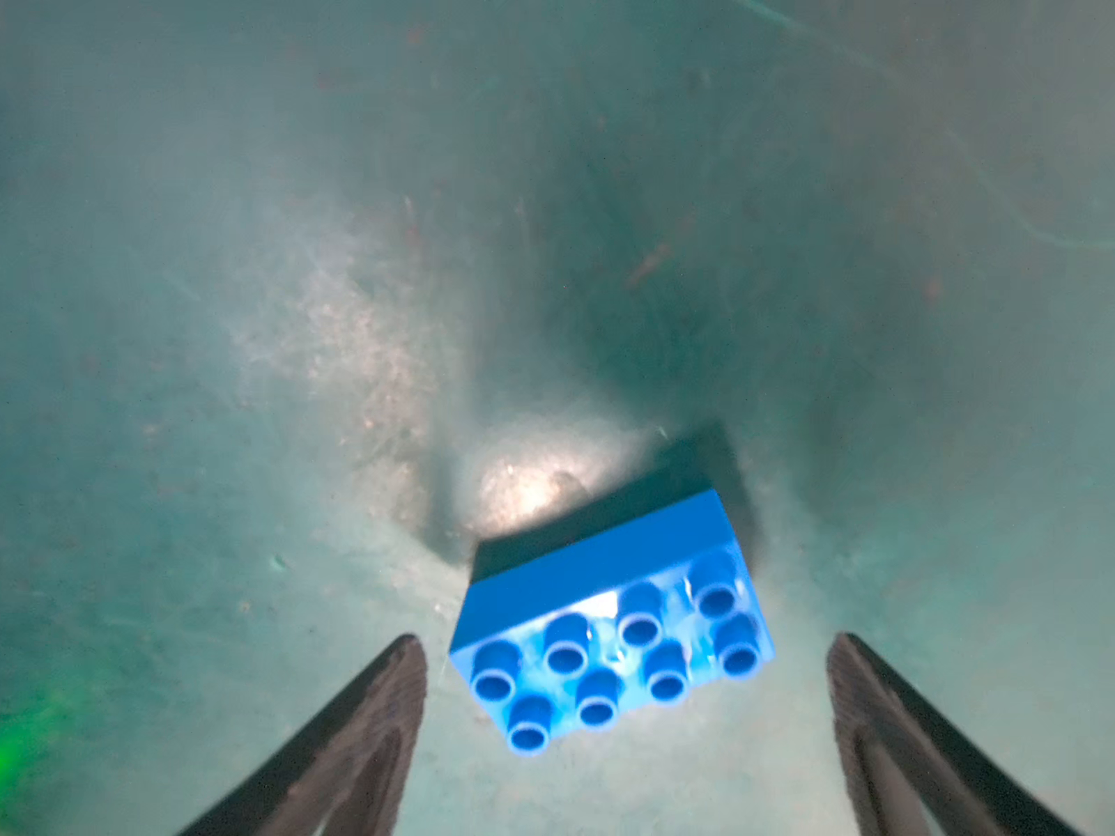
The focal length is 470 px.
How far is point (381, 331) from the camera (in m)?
0.09
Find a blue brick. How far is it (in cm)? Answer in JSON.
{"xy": [591, 634], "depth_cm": 9.4}
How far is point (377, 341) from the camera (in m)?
0.09
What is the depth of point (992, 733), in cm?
14.1
